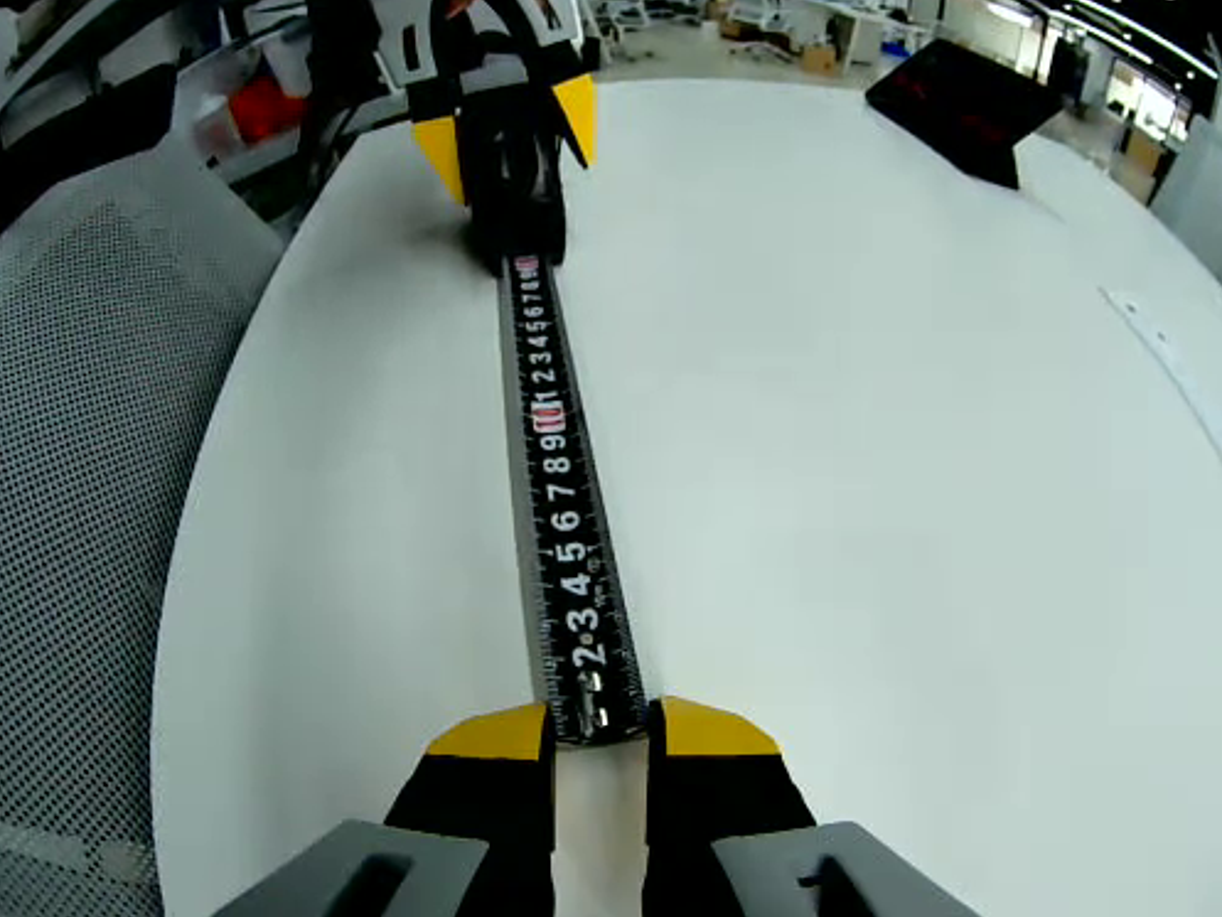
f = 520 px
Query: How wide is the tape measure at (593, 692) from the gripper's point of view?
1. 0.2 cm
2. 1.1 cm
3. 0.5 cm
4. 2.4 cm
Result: 4
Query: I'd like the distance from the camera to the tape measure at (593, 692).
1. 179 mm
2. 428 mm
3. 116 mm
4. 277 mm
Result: 3
